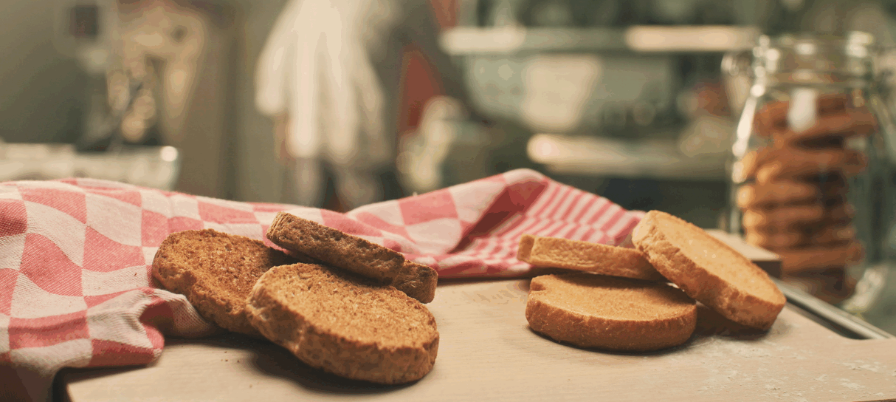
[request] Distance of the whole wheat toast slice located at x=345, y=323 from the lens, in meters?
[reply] Close to 0.430 m.
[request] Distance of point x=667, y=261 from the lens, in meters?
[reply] Close to 0.514 m.
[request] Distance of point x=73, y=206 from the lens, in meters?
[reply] Close to 0.518 m.
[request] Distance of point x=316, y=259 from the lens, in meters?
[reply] Close to 0.494 m.
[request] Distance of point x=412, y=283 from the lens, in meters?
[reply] Close to 0.507 m.
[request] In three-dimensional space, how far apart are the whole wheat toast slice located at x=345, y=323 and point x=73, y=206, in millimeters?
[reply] Somewhere around 201 mm.
